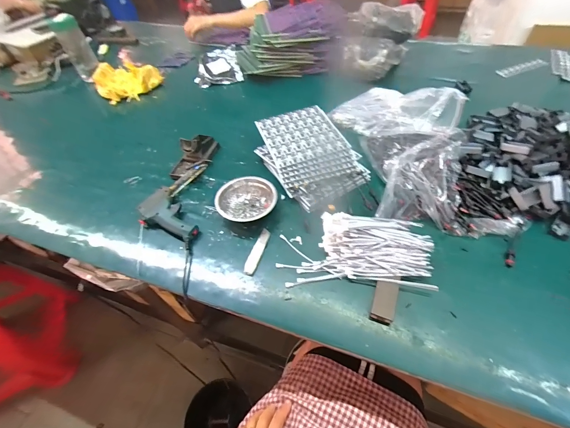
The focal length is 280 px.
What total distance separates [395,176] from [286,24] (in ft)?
2.197

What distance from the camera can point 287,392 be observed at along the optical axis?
0.523 m

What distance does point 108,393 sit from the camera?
39.81 inches

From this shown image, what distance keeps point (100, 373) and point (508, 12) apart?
281.4 cm

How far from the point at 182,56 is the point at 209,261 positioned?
3.250ft

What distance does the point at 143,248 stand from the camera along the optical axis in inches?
22.91

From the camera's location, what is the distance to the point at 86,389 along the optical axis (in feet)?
3.364

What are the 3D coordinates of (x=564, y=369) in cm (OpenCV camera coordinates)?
(39.6, 22.0, 40.1)

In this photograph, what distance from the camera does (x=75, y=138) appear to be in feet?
4.596

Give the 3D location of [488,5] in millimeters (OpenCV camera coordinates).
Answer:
(1248, -1282, 1722)

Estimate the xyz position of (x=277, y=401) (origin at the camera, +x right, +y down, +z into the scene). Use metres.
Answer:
(-0.014, 0.341, 0.518)

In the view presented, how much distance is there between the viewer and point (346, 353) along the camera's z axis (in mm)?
557

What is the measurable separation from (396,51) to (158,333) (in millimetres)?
1294

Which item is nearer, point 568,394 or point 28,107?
point 568,394

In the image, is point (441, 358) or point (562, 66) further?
point (562, 66)

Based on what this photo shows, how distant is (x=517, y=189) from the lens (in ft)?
1.873

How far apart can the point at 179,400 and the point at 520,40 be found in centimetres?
259.0

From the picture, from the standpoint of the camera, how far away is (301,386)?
524mm

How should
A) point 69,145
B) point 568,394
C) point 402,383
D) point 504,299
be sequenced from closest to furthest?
point 568,394 → point 504,299 → point 402,383 → point 69,145

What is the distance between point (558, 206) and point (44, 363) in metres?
1.730

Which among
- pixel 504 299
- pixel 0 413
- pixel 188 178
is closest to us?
pixel 504 299

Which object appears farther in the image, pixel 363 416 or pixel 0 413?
pixel 0 413

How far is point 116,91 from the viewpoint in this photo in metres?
0.927
